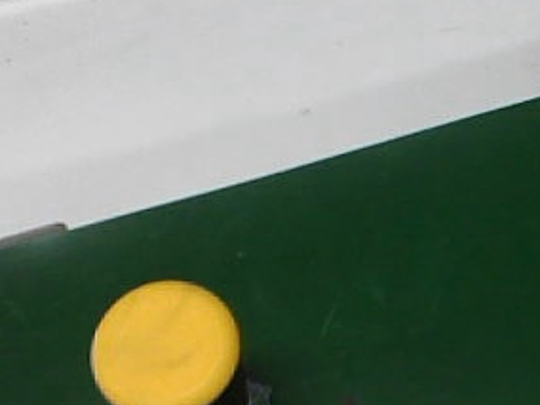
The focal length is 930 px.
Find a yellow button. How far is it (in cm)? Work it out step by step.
Pixel: (166, 347)
Opposite edges: (92, 351), (238, 351)
Apparent size = 238 - 92 = 146 px
Real size ≈ 4.1 cm
Depth = focal length · real size / apparent size = 930 · 4.1 / 146 = 26.1 cm
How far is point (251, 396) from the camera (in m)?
0.300
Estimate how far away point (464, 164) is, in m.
0.343
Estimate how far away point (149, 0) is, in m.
0.467
